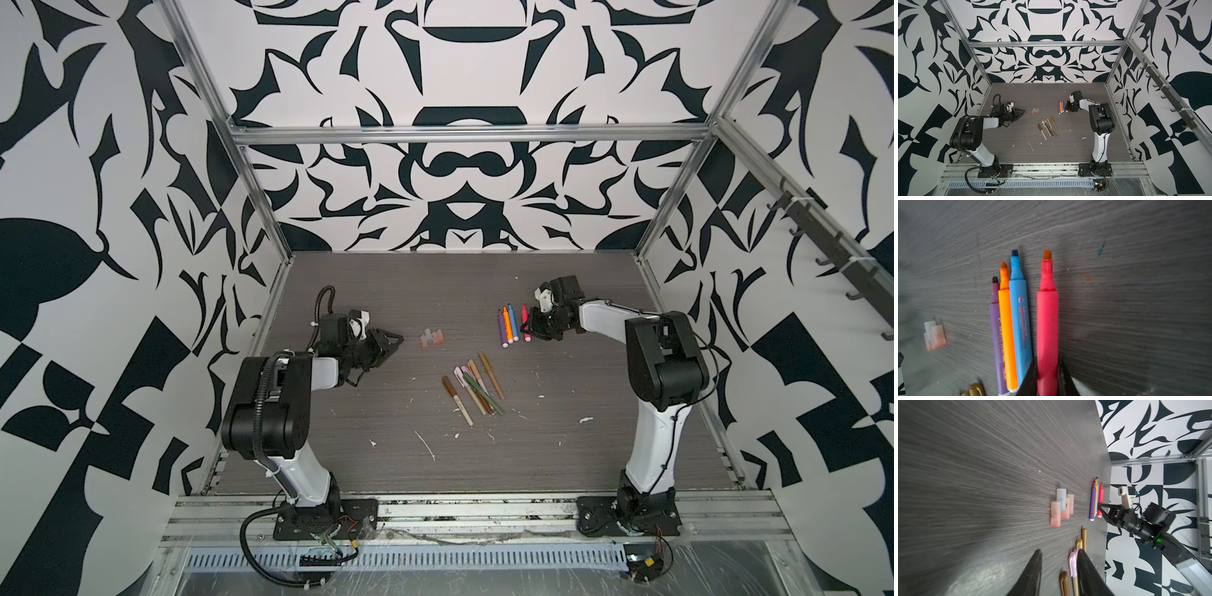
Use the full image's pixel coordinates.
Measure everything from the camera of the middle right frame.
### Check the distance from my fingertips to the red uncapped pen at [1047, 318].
1.7 in

